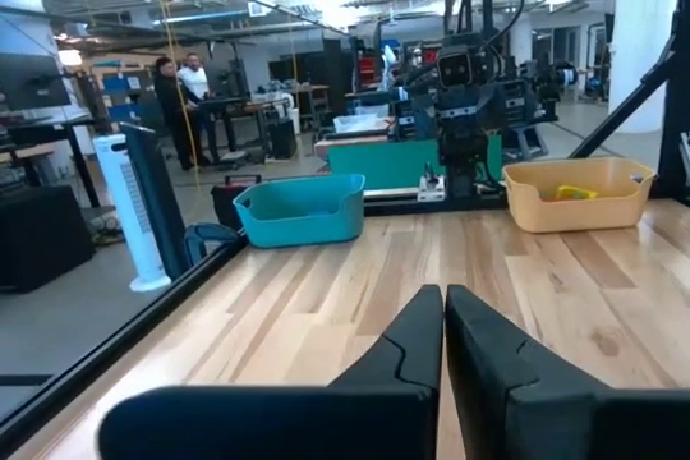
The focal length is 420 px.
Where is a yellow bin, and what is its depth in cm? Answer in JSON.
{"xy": [619, 178], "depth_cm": 68.4}
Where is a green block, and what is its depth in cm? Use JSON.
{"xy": [389, 161], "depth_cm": 171.5}
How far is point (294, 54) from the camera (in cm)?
422.5
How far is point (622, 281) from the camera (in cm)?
47.0
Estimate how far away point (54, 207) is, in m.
2.85
